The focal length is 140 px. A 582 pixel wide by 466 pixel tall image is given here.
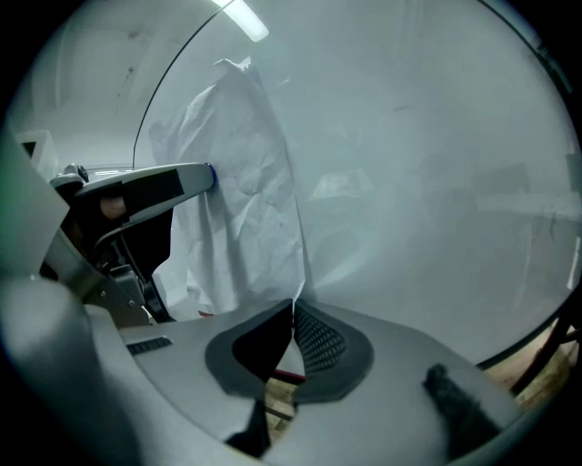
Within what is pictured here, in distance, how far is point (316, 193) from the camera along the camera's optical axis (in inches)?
3.44

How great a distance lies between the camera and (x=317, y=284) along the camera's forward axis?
0.325 ft

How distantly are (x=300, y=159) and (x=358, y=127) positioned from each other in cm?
4.3

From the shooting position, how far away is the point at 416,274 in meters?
0.068

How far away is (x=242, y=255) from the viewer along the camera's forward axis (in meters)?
0.122

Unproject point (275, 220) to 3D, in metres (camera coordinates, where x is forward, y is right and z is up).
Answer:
(0.102, -0.013, 0.009)

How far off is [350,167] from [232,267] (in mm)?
134

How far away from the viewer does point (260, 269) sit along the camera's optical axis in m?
0.115

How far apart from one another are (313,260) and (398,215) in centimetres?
6.3

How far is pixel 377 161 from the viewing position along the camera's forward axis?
0.068 m

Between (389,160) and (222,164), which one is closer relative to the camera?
(389,160)

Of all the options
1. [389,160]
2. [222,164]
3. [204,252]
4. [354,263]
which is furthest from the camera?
[204,252]

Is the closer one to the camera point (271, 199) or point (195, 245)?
point (271, 199)

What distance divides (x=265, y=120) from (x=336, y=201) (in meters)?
0.085

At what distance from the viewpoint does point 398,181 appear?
0.065 m

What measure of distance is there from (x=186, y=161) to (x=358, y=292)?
0.235 m

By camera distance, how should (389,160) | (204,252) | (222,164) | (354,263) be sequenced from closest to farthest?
(389,160) → (354,263) → (222,164) → (204,252)

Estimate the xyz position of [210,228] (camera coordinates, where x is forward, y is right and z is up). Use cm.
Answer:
(13.9, -9.1, 0.4)

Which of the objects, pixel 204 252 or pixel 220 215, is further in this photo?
pixel 204 252

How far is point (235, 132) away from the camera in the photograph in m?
0.102

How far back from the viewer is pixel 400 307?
0.247 ft

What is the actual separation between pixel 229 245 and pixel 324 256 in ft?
0.298

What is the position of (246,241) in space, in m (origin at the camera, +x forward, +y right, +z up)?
(0.117, -0.040, -0.008)
